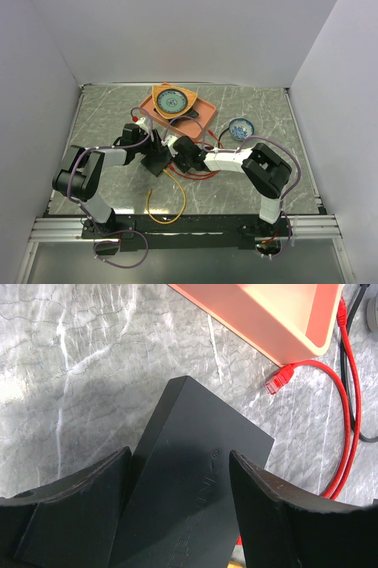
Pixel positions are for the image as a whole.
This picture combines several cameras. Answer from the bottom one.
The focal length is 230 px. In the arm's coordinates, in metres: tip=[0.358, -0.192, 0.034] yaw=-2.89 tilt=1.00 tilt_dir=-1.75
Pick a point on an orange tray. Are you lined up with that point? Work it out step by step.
Orange tray: at (277, 319)
Going straight down, the gripper lands at: (178, 455)
Gap right in the picture ≈ 0.071 m
Gap up in the picture ≈ 0.097 m
Picture right, in the arm's axes = (cos(yaw), sin(yaw)) = (cos(-2.89), sin(-2.89)) = (-0.969, -0.249)
Picture up, in the arm's axes = (-sin(yaw), cos(yaw)) = (0.249, -0.969)
Move = gap right * picture right + gap up * picture up = 0.071 * (-0.969, -0.249) + 0.097 * (0.249, -0.969) = (-0.045, -0.112) m
New position = tip + move = (0.358, -0.192) + (-0.045, -0.112) = (0.313, -0.304) m
Distance to move = sqrt((-0.045)^2 + (-0.112)^2) = 0.121 m
Lined up (within 0.02 m)? 0.121 >= 0.02, so no
